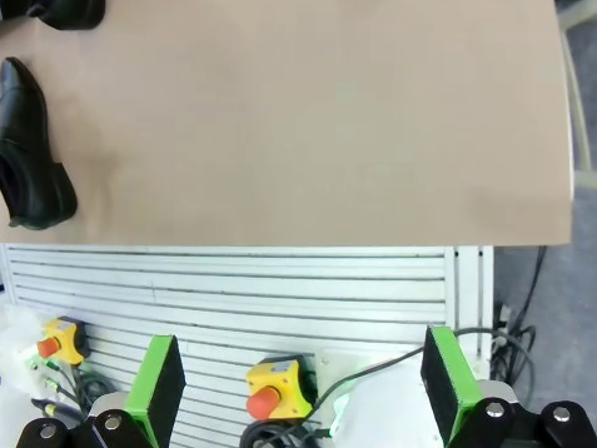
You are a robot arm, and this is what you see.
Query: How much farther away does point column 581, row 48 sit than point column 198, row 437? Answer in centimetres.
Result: 20 centimeters
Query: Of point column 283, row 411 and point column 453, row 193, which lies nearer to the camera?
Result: point column 453, row 193
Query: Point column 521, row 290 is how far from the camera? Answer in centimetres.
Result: 119 centimeters
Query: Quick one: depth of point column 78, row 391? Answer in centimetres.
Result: 86 centimeters
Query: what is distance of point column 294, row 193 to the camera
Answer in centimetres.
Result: 45 centimeters
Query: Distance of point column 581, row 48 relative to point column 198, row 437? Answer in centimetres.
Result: 130 centimeters
